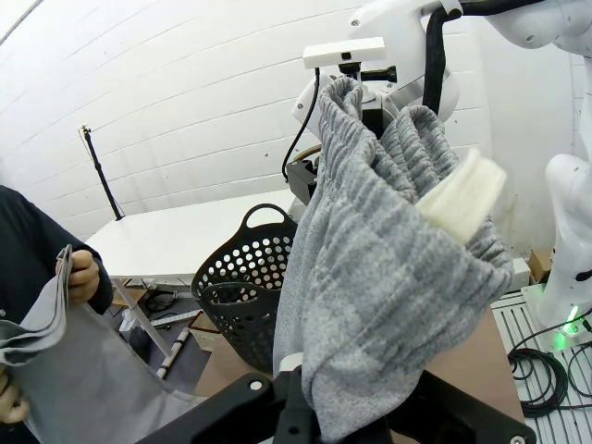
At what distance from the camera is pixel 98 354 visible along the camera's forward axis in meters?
0.444

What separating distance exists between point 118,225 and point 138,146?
55.7 centimetres

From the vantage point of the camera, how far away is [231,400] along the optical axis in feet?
0.280

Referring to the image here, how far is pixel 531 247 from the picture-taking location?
5.576ft

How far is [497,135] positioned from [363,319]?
1822 millimetres

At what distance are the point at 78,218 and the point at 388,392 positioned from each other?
2686 mm

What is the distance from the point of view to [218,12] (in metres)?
1.459

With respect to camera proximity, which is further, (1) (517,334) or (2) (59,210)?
(2) (59,210)

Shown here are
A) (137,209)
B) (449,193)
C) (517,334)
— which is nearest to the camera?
(449,193)

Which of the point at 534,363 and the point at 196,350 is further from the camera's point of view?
the point at 196,350

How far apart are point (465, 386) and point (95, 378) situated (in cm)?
58.9

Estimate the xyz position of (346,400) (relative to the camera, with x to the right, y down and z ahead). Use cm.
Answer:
(1.3, 4.5, 7.7)

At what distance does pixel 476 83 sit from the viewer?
1.430 meters

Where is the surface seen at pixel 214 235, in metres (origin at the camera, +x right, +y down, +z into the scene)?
(-0.291, 0.033, 1.176)

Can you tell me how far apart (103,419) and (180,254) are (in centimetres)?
73.7

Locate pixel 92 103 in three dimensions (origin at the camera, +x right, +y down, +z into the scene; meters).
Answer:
(-1.278, -0.774, 1.732)

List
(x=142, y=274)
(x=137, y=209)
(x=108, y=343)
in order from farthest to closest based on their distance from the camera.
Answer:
(x=137, y=209) → (x=142, y=274) → (x=108, y=343)

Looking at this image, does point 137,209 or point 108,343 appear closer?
point 108,343

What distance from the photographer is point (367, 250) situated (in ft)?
0.250

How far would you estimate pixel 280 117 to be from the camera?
166.3 centimetres

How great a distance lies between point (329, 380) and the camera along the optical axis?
79mm

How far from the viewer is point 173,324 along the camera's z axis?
6.446 ft

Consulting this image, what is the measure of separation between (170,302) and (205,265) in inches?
69.39
